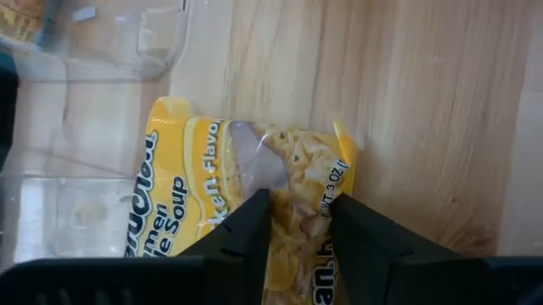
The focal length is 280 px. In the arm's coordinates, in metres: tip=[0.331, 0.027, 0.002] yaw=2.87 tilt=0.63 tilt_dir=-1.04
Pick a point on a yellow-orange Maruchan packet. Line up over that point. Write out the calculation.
Yellow-orange Maruchan packet: at (215, 159)
Spot straight below the gripper: (299, 203)
Offset right in the picture ~ -0.024 m
Offset up in the picture ~ 0.017 m
Picture right, in the arm's axes = (cos(yaw), sin(yaw)) = (cos(2.87), sin(2.87)) = (-0.963, 0.268)
Picture up, in the arm's axes = (-sin(yaw), cos(yaw)) = (-0.268, -0.963)
Move = offset right * picture right + offset up * picture up = -0.024 * (-0.963, 0.268) + 0.017 * (-0.268, -0.963) = (0.019, -0.023) m
Goal = tip + move = (0.331, 0.027) + (0.019, -0.023) = (0.350, 0.004) m
Length of the move = sqrt(0.019**2 + (-0.023)**2) = 0.030 m
Lined up already (within 0.02 m)? 0.030 >= 0.02, so no
